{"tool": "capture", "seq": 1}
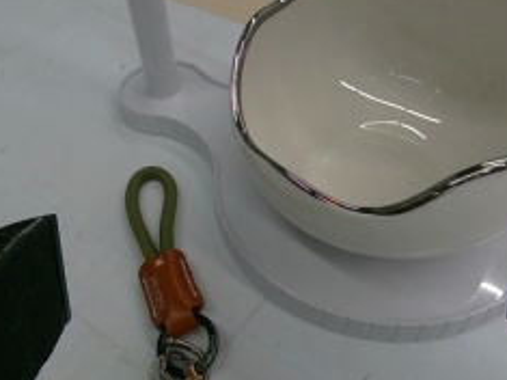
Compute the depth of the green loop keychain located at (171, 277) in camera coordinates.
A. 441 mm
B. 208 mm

B.

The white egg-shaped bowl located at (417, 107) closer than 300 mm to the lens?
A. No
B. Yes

B.

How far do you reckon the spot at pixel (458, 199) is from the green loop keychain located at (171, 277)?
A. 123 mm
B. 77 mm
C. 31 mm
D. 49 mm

A.

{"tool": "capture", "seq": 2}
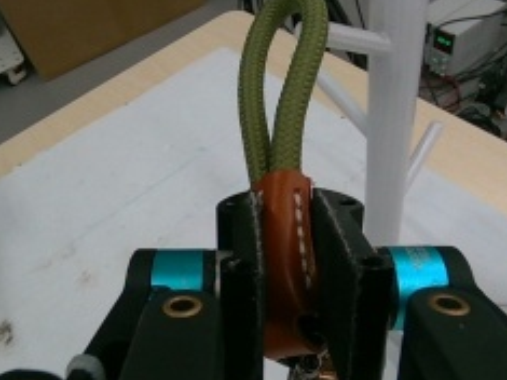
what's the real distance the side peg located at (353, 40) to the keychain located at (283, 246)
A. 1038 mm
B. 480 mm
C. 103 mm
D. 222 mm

C.

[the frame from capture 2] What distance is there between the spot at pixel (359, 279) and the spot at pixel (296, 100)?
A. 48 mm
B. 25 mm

A.

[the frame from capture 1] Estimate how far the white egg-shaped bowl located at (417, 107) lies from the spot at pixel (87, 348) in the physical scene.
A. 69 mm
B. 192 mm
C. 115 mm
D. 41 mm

B.

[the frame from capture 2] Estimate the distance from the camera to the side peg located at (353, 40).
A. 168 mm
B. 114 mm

A.

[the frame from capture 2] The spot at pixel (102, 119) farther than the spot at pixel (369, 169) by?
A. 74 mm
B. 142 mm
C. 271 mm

C.

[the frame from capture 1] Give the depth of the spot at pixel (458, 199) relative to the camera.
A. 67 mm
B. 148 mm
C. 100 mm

B.

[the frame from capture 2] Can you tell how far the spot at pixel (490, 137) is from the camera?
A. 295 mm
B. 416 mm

B.

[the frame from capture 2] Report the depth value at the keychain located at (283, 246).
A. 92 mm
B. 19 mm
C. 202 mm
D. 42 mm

A.

